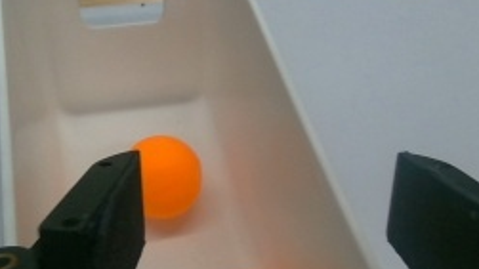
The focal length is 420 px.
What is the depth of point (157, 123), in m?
0.248
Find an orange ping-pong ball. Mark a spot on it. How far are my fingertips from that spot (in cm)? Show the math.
Where the fingertips would meet: at (262, 182), depth: about 11.2 cm
Orange ping-pong ball: at (170, 161), depth: about 19.4 cm
Forward = object depth - fingertip depth = 19.4 - 11.2 = 8.2 cm
Right of the fingertips: about -3.5 cm
Down from the fingertips: about -0.9 cm
Straight-line distance = sqrt(forward^2 + right^2 + down^2) = sqrt(8.2^2 + (-3.5)^2 + (-0.9)^2) = 9.0 cm
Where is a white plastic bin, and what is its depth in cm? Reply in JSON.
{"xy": [178, 75], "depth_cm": 24.1}
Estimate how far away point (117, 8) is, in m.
0.302
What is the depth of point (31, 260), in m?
0.069
